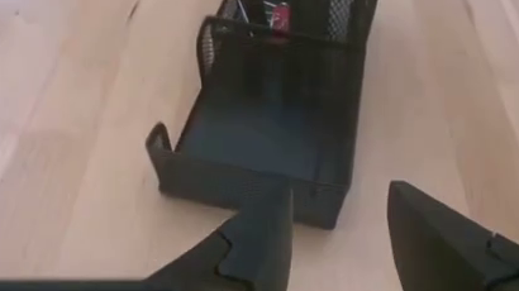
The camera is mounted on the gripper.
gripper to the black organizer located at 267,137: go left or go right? Left.
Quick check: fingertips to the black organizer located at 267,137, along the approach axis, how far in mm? 152 millimetres.
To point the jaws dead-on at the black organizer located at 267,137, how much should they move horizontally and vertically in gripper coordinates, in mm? 33 millimetres to the left, 34 millimetres down.
